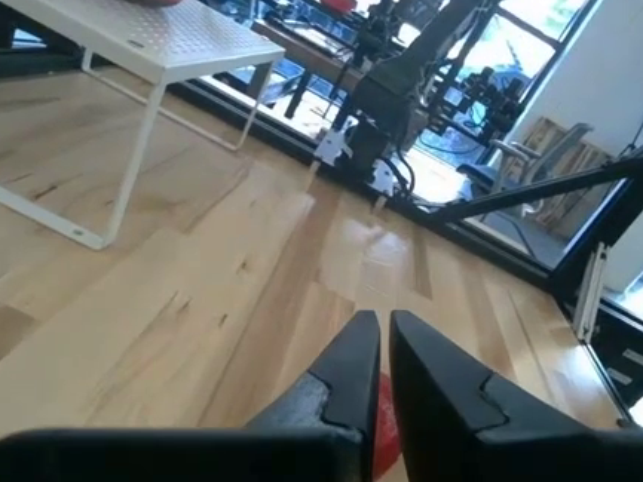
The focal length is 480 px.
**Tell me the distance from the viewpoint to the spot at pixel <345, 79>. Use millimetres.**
1792 millimetres.

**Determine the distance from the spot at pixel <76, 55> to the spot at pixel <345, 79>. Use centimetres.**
130.9 centimetres.

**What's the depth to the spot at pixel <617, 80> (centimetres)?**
350.3 centimetres.

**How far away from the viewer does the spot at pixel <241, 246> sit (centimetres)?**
42.5 centimetres.

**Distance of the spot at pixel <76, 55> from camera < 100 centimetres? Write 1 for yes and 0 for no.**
1

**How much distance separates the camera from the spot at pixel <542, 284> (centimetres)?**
71.5 centimetres.

